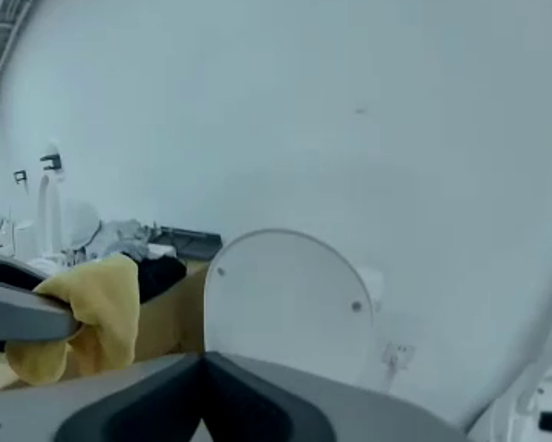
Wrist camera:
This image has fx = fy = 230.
lid pixel	<298, 300>
pixel of the yellow cloth	<98, 306>
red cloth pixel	Not in frame
